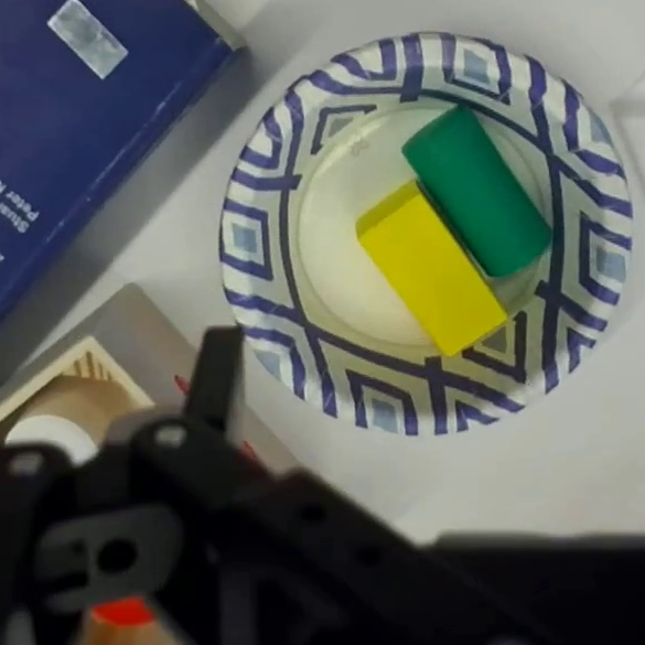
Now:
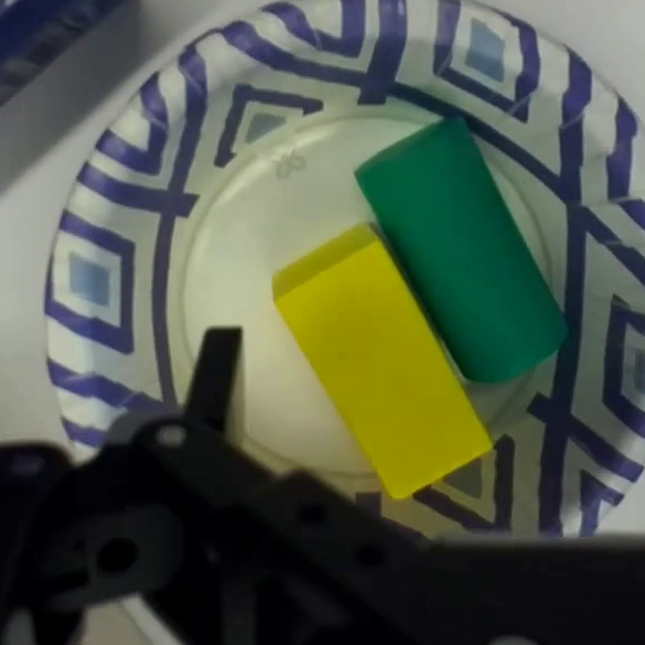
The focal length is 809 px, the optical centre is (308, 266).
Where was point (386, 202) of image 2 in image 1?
[423, 165]
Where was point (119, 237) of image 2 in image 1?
[259, 210]
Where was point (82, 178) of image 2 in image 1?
[233, 177]
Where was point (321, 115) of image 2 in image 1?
[376, 112]
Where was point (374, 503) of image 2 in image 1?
[437, 364]
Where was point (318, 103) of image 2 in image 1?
[373, 106]
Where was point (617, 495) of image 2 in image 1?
[592, 341]
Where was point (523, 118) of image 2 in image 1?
[507, 103]
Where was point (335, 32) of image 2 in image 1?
[378, 69]
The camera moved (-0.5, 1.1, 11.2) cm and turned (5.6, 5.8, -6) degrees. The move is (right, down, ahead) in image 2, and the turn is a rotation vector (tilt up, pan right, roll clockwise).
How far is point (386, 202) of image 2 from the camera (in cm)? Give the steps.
Match in image 1: (423, 165)
Lens distortion: small
Without the rotation = (423, 165) rotated by (-5.6, -5.8, 6) degrees = (346, 253)
Disparity in y = 253 - 202 = 51 px
Pixels from centre = 253 - 266 = -13 px
Depth = (focal length × move down - pixels from centre × move ahead) / disparity = (809 × 1.1 - (-13) × 11.2) / 51 = (889.9 - (-145.6)) / 51 = 1035.5 / 51 = 20.3 cm
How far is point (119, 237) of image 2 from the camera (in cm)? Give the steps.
Match in image 1: (259, 210)
Lens distortion: small
Without the rotation = (259, 210) rotated by (-5.6, -5.8, 6) degrees = (178, 280)
Disparity in x = 178 - 119 = 59 px
Pixels from centre = 178 - 308 = -130 px
Depth = (focal length × move right - pixels from centre × move ahead) / disparity = (809 × (-0.5) - (-130) × 11.2) / 59 = (-404.5 - (-1456)) / 59 = 1051.5 / 59 = 17.8 cm
